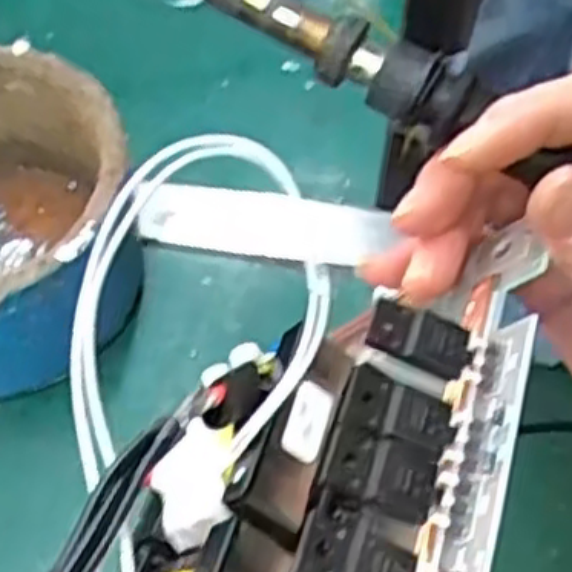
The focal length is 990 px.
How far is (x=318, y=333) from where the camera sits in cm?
22.4

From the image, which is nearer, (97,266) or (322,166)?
(97,266)

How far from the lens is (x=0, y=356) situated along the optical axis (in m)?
0.331

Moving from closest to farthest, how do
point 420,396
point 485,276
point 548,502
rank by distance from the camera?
point 420,396, point 485,276, point 548,502

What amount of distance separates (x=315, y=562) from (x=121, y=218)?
0.268 feet

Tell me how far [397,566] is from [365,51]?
137mm

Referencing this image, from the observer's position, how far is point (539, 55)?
1292 millimetres

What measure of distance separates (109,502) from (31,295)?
0.475 feet

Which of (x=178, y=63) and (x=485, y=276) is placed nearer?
(x=485, y=276)

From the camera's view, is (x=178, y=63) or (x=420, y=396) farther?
(x=178, y=63)

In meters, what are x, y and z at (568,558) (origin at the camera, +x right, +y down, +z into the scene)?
(0.321, 0.311, 1.129)

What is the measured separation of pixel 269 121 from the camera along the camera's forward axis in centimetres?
46.5

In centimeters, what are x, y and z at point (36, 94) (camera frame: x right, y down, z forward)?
(-9.6, -7.4, 38.0)

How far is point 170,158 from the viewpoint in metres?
0.205

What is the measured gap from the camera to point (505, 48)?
4.190 feet

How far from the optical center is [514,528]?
3.722 feet

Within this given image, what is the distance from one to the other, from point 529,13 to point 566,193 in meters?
1.043

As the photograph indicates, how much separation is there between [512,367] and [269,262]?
0.573ft

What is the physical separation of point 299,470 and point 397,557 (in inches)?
1.69

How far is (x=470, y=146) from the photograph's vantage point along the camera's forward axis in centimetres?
24.8

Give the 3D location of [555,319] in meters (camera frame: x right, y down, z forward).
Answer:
(0.084, 0.011, 0.315)

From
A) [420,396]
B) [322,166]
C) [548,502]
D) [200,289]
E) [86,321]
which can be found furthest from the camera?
[548,502]

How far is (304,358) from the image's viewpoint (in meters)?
0.227
